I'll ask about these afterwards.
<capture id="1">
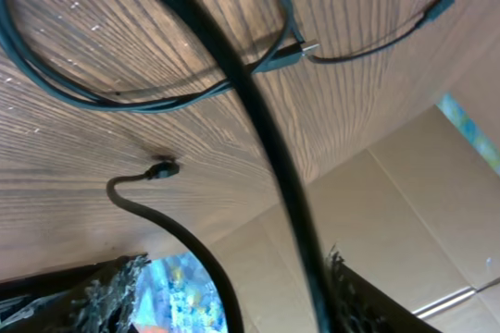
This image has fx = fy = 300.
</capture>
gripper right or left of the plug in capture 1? Right.
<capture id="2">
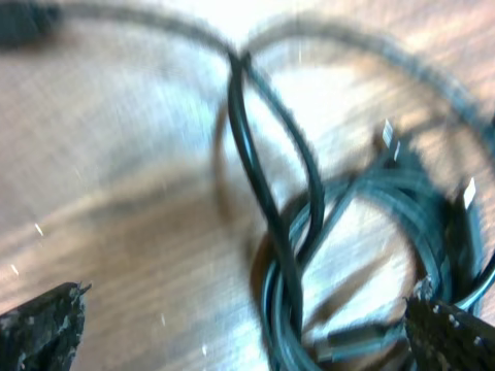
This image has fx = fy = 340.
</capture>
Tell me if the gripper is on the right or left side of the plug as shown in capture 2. Right.
